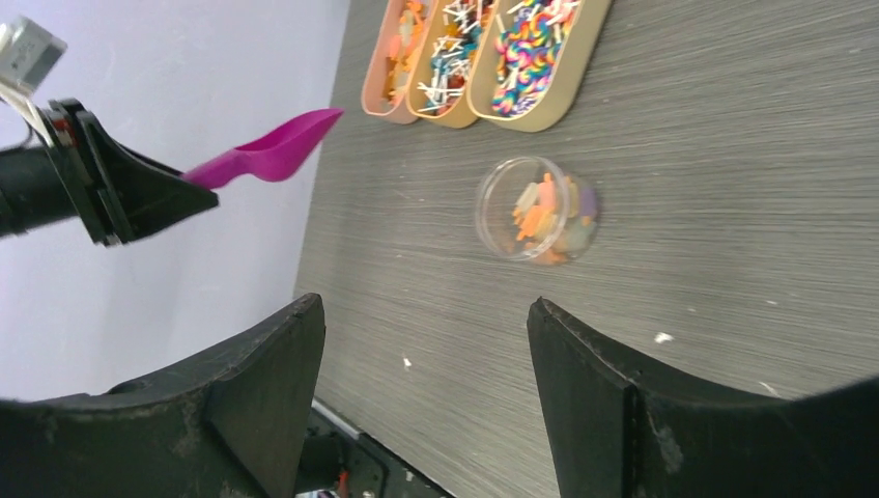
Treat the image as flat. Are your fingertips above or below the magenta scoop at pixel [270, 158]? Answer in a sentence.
In the image, the fingertips are below the magenta scoop at pixel [270, 158].
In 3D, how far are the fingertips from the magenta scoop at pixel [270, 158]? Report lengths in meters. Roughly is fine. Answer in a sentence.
The straight-line distance between the gripper tips and the magenta scoop at pixel [270, 158] is 0.33 m.
